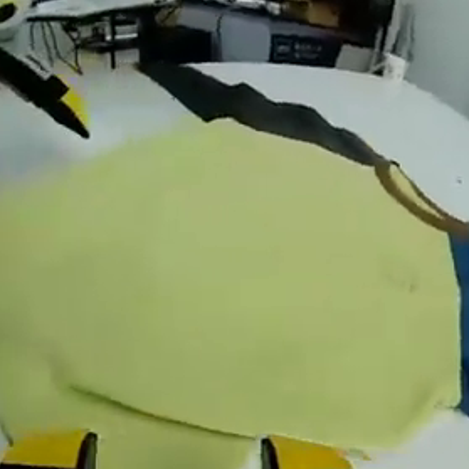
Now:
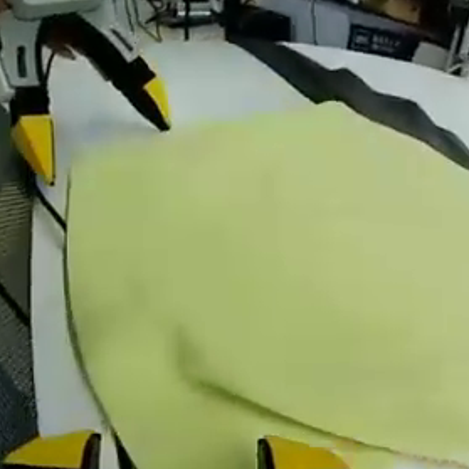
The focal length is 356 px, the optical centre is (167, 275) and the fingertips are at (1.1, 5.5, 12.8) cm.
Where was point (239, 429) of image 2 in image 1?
[140, 437]
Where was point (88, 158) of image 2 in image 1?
out of view
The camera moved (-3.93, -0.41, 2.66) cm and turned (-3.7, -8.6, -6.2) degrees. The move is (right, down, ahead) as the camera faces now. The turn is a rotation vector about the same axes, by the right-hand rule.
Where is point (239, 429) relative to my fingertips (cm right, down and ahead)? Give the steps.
In image 1: (140, 437)
Lens distortion: too large to triangulate
Depth ≈ 13.6 cm
Right of the camera ≈ 3.0 cm
Down from the camera ≈ 6.4 cm
Offset = (right, down, depth) − fingertips = (3.0, 6.4, 13.6) − (1.1, 5.5, 12.8) = (1.9, 0.9, 0.8) cm
Between the fingers? maybe
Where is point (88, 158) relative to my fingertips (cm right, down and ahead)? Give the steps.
In image 1: out of view, so can't triangulate
Depth ≈ 26.4 cm
Right of the camera ≈ -6.3 cm
Down from the camera ≈ -9.2 cm
Offset = (right, down, depth) − fingertips = (-6.3, -9.2, 26.4) − (1.1, 5.5, 12.8) = (-7.4, -14.7, 13.6) cm
Between the fingers? no
